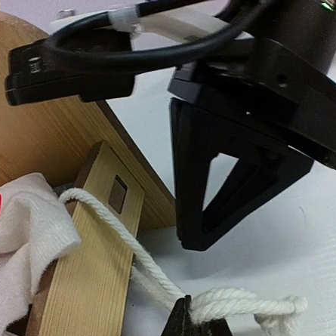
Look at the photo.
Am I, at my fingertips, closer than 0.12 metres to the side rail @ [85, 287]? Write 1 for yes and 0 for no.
1
